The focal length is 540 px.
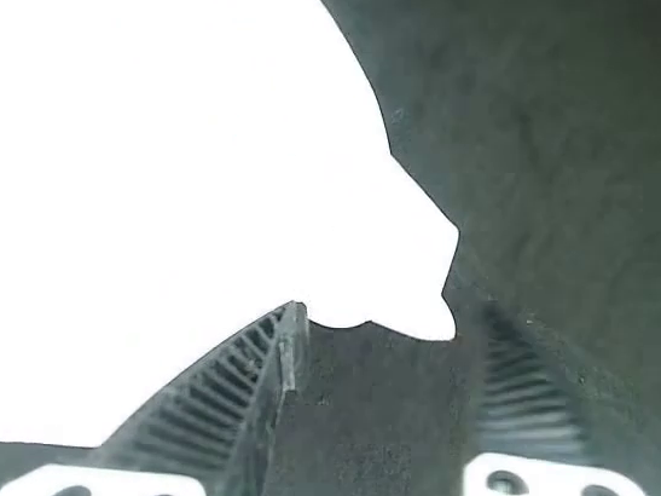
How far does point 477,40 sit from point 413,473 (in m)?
0.153

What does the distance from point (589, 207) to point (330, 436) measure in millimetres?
121

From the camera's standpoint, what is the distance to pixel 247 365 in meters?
0.107

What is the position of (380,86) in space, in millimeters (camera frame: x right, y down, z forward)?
(16, -53, 176)

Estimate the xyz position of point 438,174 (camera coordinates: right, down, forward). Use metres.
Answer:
(0.036, -0.025, 0.183)

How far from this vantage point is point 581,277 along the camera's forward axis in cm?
19.1

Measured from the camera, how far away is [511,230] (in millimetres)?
187

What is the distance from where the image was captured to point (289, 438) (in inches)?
7.78

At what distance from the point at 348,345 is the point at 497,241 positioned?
63 mm

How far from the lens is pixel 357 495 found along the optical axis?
7.95 inches

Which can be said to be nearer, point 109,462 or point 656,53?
point 109,462

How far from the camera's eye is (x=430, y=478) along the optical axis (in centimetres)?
20.2

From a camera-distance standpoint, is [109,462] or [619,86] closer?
[109,462]

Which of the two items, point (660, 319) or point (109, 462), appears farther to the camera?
point (660, 319)

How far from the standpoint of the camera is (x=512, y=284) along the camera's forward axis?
7.48 inches

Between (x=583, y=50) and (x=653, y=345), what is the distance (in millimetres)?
108

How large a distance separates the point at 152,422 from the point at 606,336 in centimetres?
16.5

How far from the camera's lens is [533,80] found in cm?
17.8

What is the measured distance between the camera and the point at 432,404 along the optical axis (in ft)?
0.644

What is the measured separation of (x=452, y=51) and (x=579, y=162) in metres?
0.058

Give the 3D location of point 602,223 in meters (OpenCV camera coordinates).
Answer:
(0.095, -0.009, 0.187)
